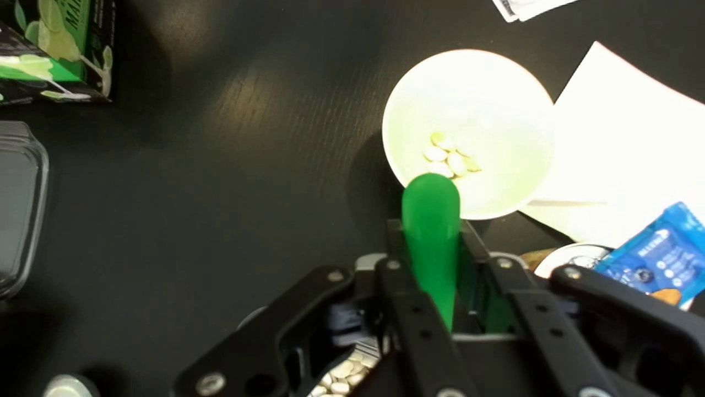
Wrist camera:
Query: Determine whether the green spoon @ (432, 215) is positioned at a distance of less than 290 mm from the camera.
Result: Yep
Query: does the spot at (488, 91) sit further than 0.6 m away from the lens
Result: Nope
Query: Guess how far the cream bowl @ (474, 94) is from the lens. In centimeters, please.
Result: Around 29 cm.
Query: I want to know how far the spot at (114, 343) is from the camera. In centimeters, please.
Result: 30 cm.
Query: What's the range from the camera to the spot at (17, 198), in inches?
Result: 12 in, roughly.
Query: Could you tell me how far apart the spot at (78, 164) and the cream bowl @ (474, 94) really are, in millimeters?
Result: Roughly 309 mm.
